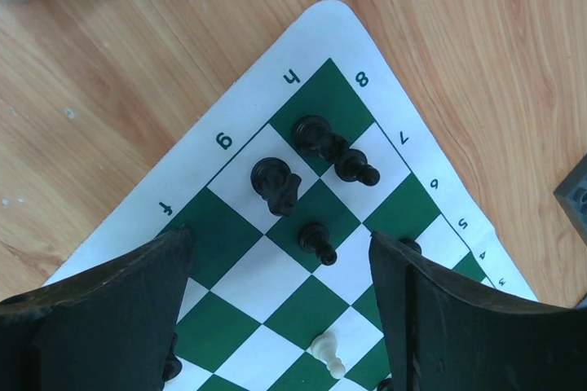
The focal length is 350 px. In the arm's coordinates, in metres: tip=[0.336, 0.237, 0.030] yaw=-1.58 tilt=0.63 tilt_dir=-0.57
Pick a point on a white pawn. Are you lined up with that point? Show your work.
White pawn: at (323, 346)
Spot straight below the gripper: (268, 222)
Offset right in the image ≈ 0.028 m
Offset up in the image ≈ -0.082 m
Image right, in the arm's axes = (cos(yaw), sin(yaw)) = (cos(-1.58), sin(-1.58)) = (-0.009, -1.000)
Image up, in the arm's axes = (-sin(yaw), cos(yaw)) = (1.000, -0.009)
Move = offset right × image right + offset up × image up = 0.028 × (-0.009, -1.000) + (-0.082) × (1.000, -0.009) = (-0.082, -0.027) m
New position = tip + move = (0.336, 0.237) + (-0.082, -0.027) = (0.254, 0.210) m
Length of the move = √((-0.082)² + (-0.027)²) = 0.086 m
Lined up (within 0.02 m)? 0.086 ≥ 0.02, so no
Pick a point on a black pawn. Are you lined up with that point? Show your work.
Black pawn: at (314, 234)
Spot straight below the gripper: (268, 222)
Offset right in the image ≈ 0.021 m
Offset up in the image ≈ -0.008 m
Image right, in the arm's axes = (cos(yaw), sin(yaw)) = (cos(-1.58), sin(-1.58)) = (-0.009, -1.000)
Image up, in the arm's axes = (-sin(yaw), cos(yaw)) = (1.000, -0.009)
Move = offset right × image right + offset up × image up = 0.021 × (-0.009, -1.000) + (-0.008) × (1.000, -0.009) = (-0.008, -0.021) m
New position = tip + move = (0.336, 0.237) + (-0.008, -0.021) = (0.328, 0.216) m
Length of the move = √((-0.008)² + (-0.021)²) = 0.022 m
Lined up (within 0.02 m)? 0.022 ≥ 0.02, so no
